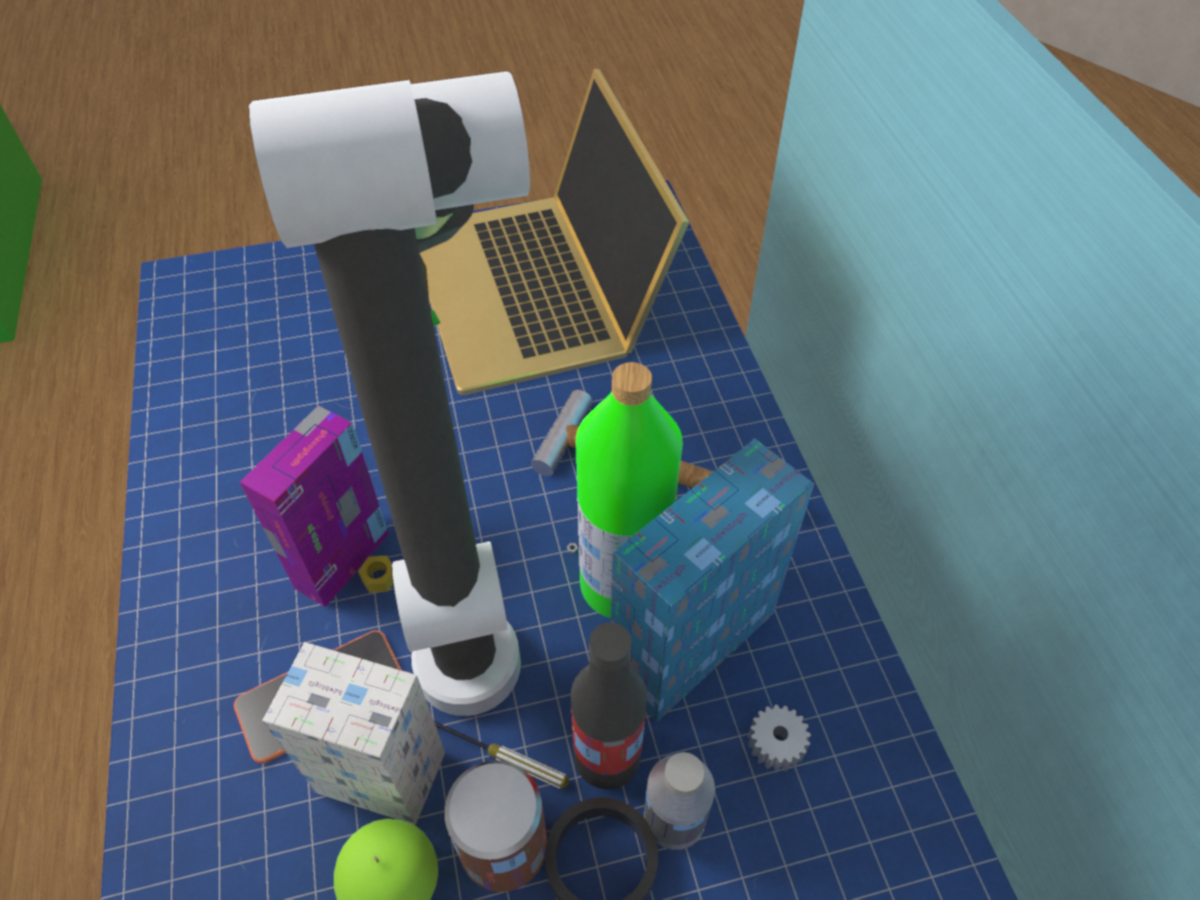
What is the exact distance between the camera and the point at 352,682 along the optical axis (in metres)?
0.717

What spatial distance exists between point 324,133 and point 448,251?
0.789 meters

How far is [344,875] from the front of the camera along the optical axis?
72.7 centimetres

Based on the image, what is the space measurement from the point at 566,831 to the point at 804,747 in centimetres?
22.3

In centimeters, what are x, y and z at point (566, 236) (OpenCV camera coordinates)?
(-4.5, -28.9, 127.3)

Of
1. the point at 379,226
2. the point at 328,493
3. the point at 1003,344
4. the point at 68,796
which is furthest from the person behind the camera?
the point at 68,796

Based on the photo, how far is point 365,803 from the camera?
0.806m

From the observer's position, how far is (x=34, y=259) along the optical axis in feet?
8.198

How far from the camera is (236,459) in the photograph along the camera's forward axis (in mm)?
1056

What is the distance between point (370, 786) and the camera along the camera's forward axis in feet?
2.479

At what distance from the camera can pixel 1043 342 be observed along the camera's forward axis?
877 mm

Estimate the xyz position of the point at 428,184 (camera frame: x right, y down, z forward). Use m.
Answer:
(-0.089, -0.138, 0.491)

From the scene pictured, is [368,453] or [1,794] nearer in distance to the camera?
[368,453]

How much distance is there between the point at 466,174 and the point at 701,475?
51.9cm

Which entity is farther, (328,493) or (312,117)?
(328,493)

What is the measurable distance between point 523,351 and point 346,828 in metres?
0.568

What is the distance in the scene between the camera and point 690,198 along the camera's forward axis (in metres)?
2.662
